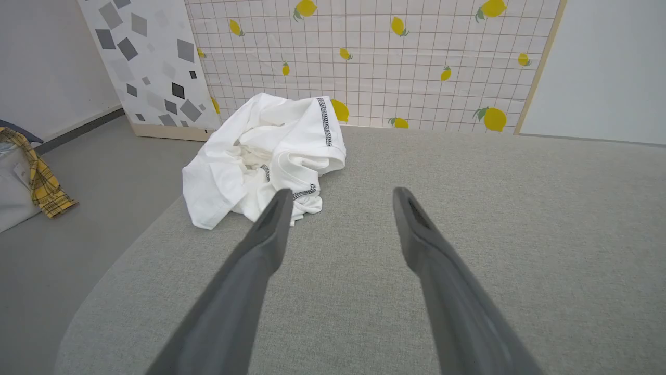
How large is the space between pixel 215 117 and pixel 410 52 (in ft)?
2.885

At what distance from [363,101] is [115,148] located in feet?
4.267

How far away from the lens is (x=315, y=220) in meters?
0.307

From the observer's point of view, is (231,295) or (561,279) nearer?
(231,295)

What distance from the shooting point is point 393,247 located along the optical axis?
0.879 ft

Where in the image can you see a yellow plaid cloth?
[39, 177]

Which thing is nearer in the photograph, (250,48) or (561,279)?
(561,279)

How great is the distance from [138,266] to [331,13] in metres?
0.881

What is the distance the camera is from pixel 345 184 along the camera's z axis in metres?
0.356

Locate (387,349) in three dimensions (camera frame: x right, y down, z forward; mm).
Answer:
(44, 137, 200)

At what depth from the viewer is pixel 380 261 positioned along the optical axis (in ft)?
0.842

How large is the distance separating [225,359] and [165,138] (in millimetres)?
1568

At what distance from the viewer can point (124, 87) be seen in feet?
3.848

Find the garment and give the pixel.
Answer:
(265,157)

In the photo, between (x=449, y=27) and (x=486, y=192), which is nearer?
(x=486, y=192)

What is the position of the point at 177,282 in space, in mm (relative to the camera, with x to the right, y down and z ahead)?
(-160, 107, 257)

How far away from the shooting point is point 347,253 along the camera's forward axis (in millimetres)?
266

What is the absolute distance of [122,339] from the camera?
0.218m

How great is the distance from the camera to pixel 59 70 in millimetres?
1243
